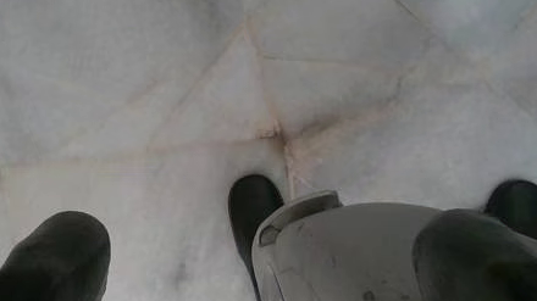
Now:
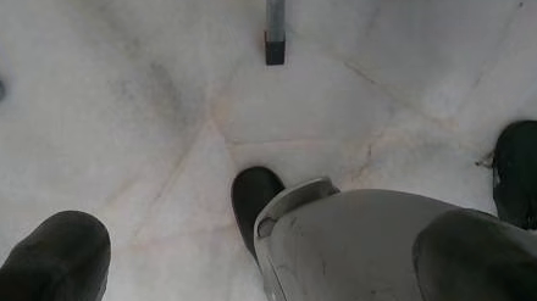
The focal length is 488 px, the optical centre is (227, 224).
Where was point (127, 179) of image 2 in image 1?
[153, 80]
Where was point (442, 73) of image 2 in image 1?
[481, 14]
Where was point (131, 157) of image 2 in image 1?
[159, 58]
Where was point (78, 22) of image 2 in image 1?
out of view
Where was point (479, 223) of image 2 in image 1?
on the gripper
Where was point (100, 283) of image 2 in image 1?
on the gripper
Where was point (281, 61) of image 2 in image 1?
out of view
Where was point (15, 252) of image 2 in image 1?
on the gripper
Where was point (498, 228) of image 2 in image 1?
on the gripper
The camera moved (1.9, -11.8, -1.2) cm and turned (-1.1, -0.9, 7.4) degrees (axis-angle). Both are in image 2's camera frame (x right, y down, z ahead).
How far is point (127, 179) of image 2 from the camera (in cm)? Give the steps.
Same point in image 1: (153, 80)
Lens distortion: small
Without the rotation = (153, 80) rotated by (1.1, 0.9, -7.4) degrees = (142, 80)
Parallax in y = 80 − 179 = -99 px
Pixels from centre = 80 − 224 = -144 px
Depth = (focal length × move down − pixels from centre × move ahead) / parallax = (488 × (-11.8) − (-144) × (-1.2)) / (-99) = (-5758.4 − 172.8) / (-99) = -5931.2 / (-99) = 59.9 cm
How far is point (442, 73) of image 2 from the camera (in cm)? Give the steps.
Same point in image 1: (481, 14)
Lens distortion: small
Without the rotation = (481, 14) rotated by (1.1, 0.9, -7.4) degrees = (463, -31)
Parallax in y = -31 − 73 = -104 px
Pixels from centre = -31 − 224 = -255 px
Depth = (focal length × move down − pixels from centre × move ahead) / parallax = (488 × (-11.8) − (-255) × (-1.2)) / (-104) = (-5758.4 − 306) / (-104) = -6064.4 / (-104) = 58.3 cm
